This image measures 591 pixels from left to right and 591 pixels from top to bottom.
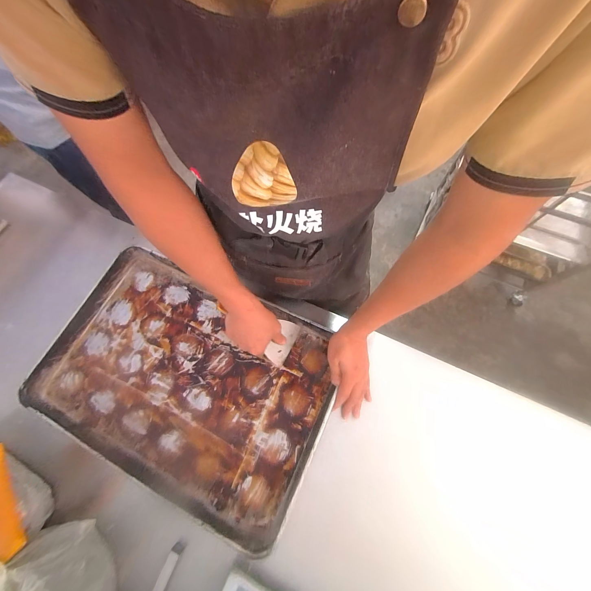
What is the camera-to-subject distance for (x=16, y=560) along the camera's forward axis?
0.382 m

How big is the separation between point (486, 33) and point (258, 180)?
0.189m

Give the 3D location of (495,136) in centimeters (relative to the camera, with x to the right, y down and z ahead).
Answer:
(15.2, -12.1, 19.4)

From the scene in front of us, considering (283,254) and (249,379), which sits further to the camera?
(249,379)

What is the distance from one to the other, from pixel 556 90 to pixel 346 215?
0.208 m

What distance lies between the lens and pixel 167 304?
61.9cm

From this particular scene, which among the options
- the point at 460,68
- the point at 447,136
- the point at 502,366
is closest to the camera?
the point at 460,68

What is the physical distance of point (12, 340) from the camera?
876 mm

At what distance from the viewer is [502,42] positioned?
140mm

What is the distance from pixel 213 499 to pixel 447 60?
66.6 cm

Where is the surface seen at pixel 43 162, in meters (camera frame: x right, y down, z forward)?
(-1.932, -1.018, 1.945)

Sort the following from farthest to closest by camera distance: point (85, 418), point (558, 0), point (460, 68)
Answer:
point (85, 418) > point (460, 68) > point (558, 0)

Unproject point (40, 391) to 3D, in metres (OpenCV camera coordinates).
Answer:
(-0.558, 0.211, 0.555)

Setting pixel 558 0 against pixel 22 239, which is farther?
pixel 22 239

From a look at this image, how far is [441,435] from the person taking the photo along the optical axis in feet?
2.618

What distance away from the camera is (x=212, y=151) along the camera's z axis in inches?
11.08

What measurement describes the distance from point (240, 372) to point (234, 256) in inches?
10.48

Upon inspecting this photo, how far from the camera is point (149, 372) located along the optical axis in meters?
0.568

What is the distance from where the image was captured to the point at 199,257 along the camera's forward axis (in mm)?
381

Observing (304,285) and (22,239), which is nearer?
(304,285)

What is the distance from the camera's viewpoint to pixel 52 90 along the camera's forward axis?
209mm

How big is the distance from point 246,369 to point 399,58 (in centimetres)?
53.6

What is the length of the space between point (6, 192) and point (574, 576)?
183.1cm
